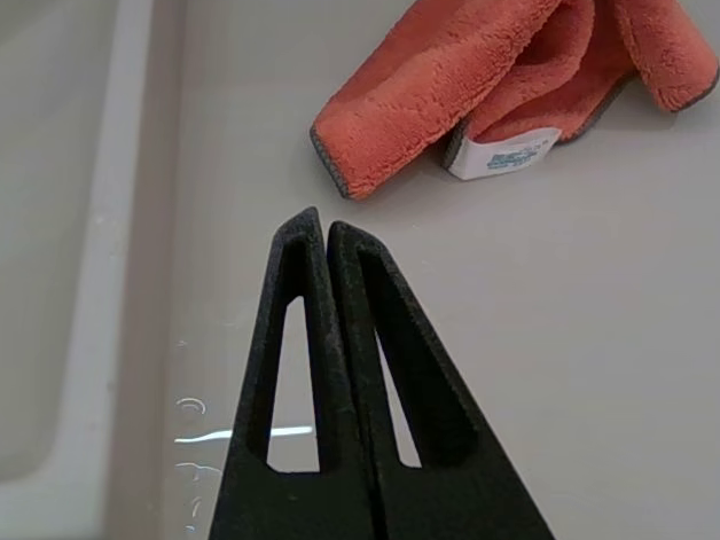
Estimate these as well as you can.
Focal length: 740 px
How far is the spot at (206,472) from the towel seen at (516,49)?
Answer:
around 19.7 cm
the camera and the towel seen at (516,49) less than 66 cm apart?
Answer:
yes
ok so the spot at (92,346) and the spot at (206,472), which one is further away from the camera in this shot
Answer:
the spot at (206,472)
Depth order question: does the spot at (130,298) come after the spot at (344,150) going away from the camera?
Answer:
no
Find the distance between the spot at (459,72) and the camera.
Answer:
around 29.1 cm
Could you estimate how far the spot at (509,400) is from the camera?
Answer:
around 27.6 cm
Tell me how far into the scene the spot at (173,458) sits, measured from the camera.
Answer:
around 25.7 cm
